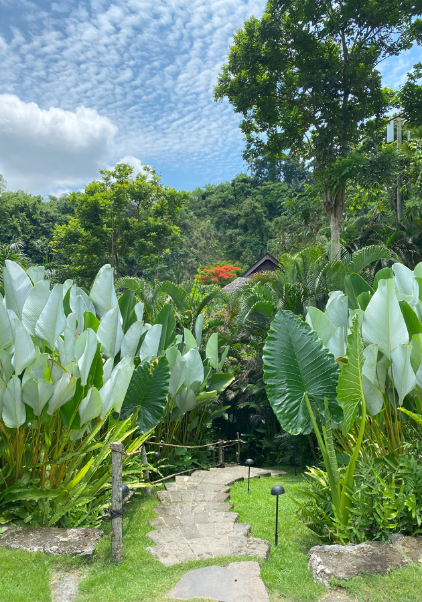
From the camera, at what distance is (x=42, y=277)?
493 cm

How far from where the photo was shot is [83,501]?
12.4ft

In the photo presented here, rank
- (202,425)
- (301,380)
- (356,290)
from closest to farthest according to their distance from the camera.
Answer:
(301,380)
(356,290)
(202,425)

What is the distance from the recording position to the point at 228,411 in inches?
428

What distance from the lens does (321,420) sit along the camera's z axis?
365 cm

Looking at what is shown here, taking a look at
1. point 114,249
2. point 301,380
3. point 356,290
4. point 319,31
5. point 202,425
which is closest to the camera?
point 301,380

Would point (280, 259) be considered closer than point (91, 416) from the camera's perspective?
No

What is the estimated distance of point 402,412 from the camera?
12.6 ft

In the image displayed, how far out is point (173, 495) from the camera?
5242 mm

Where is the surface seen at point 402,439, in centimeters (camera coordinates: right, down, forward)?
(171, 124, 386)

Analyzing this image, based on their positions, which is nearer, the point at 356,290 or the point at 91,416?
the point at 91,416

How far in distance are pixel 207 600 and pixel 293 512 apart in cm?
203

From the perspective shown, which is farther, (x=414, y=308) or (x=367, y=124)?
(x=367, y=124)

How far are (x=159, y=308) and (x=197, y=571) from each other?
20.7 ft

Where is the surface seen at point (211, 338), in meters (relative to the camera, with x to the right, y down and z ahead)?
(0.01, 0.64, 7.46)

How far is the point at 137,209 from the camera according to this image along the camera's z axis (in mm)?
22125

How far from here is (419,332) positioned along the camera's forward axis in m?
3.83

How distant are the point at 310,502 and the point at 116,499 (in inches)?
69.1

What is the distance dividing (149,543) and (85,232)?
18.7m

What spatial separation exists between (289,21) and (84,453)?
13588 millimetres

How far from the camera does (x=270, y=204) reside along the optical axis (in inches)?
1507

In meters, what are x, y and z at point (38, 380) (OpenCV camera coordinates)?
(-1.39, 0.65, 3.49)

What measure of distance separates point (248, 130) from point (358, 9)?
14.6 feet
